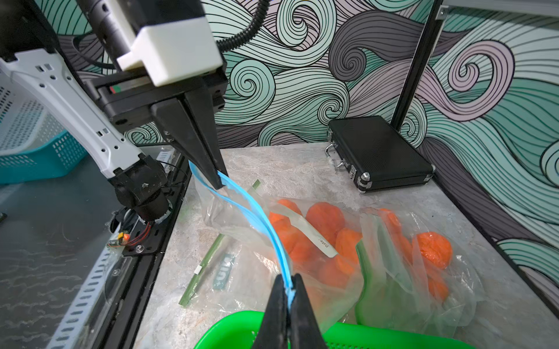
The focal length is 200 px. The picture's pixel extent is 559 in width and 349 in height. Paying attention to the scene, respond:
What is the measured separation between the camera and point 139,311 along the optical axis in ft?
1.11

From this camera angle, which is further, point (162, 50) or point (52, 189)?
point (52, 189)

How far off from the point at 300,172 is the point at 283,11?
0.42m

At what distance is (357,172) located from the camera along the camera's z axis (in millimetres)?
528

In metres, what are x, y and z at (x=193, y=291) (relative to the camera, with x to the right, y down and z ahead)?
(-0.169, 0.206, 0.363)

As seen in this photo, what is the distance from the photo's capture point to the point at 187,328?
324 millimetres

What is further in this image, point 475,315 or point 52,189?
point 52,189

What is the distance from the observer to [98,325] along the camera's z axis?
324 millimetres

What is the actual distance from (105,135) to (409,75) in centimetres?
85.4

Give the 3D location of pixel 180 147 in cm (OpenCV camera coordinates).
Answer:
(-9.1, -2.1, 17.1)

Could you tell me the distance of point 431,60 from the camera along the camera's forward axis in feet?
2.03

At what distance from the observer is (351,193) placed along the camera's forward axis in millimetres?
541

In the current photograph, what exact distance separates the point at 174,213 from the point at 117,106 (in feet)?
1.33

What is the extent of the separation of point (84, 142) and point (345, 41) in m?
0.67

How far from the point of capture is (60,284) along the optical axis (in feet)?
1.22

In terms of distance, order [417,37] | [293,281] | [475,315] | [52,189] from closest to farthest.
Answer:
[293,281] → [475,315] → [52,189] → [417,37]

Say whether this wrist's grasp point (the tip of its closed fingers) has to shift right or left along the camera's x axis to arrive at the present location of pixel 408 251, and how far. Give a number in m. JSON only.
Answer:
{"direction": "right", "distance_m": 0.224}

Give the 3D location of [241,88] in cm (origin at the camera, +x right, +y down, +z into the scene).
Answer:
(-14.2, -25.4, 63.7)

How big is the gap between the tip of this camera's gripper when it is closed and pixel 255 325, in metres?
0.22

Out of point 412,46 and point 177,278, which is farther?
point 412,46

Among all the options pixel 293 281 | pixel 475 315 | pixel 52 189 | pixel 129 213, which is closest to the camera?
pixel 293 281

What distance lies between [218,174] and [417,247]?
0.37 meters

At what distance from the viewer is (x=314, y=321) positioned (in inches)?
2.58

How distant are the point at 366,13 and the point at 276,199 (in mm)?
552

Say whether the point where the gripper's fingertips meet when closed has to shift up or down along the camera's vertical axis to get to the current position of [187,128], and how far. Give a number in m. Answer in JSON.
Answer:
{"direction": "up", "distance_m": 0.085}

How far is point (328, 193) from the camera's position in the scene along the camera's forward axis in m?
0.54

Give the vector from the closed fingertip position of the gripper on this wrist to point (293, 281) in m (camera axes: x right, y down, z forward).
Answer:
(0.003, -0.006, -0.010)
